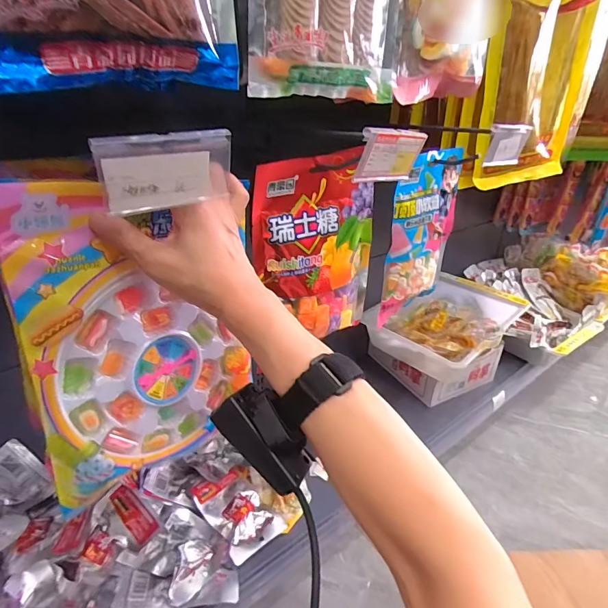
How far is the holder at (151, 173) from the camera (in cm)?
23.8
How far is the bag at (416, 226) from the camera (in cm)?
58.5
